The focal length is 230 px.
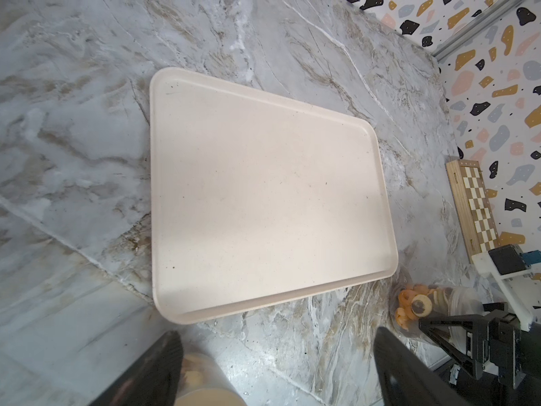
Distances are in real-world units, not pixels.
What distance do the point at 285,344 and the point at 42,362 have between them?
0.744ft

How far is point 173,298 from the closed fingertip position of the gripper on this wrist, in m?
0.174

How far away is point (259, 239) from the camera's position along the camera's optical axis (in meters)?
0.287

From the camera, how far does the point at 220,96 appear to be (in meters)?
0.304

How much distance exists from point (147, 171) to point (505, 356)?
1.447 ft

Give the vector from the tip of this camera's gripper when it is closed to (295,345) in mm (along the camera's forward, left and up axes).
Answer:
(190, -29, -117)

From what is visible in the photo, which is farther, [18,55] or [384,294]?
[384,294]

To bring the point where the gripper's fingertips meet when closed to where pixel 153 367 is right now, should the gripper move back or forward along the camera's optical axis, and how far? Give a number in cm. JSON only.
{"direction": "back", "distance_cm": 2.4}

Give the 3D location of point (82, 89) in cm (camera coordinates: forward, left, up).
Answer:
(23.8, 18.7, 10.5)

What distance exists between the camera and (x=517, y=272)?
0.261 meters

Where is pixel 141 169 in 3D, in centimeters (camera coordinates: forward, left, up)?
(24.7, 13.6, 3.3)

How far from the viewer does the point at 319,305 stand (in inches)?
12.29

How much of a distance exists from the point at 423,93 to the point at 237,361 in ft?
2.309

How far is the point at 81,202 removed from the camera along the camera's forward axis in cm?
21.7

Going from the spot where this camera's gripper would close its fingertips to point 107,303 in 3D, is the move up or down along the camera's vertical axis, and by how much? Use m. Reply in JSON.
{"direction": "down", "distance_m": 0.032}

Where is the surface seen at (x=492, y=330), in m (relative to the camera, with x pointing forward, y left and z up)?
(0.253, -0.263, -0.141)

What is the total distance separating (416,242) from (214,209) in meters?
0.407

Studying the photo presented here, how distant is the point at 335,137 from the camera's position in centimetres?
39.1

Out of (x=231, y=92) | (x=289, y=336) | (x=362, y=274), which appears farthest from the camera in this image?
(x=362, y=274)

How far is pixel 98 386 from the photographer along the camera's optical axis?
195mm

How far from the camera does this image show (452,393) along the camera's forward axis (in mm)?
59

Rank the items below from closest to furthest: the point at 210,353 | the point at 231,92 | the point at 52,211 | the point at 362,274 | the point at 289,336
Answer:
1. the point at 52,211
2. the point at 210,353
3. the point at 289,336
4. the point at 231,92
5. the point at 362,274

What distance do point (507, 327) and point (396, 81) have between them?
0.497 metres

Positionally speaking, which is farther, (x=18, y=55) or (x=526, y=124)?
(x=526, y=124)

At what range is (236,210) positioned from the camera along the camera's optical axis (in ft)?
0.925

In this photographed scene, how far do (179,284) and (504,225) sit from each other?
2.595 feet

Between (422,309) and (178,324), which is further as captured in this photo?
(422,309)
